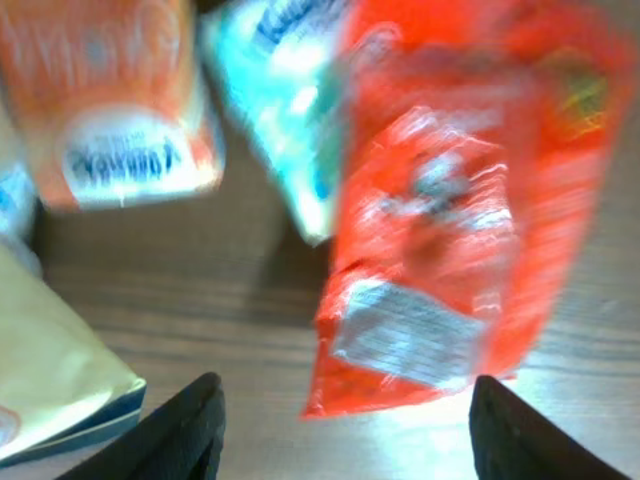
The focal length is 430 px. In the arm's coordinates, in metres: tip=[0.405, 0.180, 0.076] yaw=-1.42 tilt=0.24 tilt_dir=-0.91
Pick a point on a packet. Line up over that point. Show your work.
Packet: at (96, 58)
Where the gripper would land: (304, 265)
Offset right in the image ≈ -0.054 m
Offset up in the image ≈ 0.073 m
Image right, in the arm's axes = (cos(yaw), sin(yaw)) = (cos(-1.42), sin(-1.42)) = (0.150, -0.989)
Image up, in the arm's axes = (-sin(yaw), cos(yaw)) = (0.989, 0.150)
Move = offset right * image right + offset up * image up = -0.054 * (0.150, -0.989) + 0.073 * (0.989, 0.150) = (0.064, 0.064) m
Target = tip + move = (0.405, 0.180) + (0.064, 0.064) = (0.469, 0.244) m
Distance to move = sqrt(0.064^2 + 0.064^2) = 0.091 m
Lined up before the move (within 0.02 m)? 0.091 >= 0.02, so no
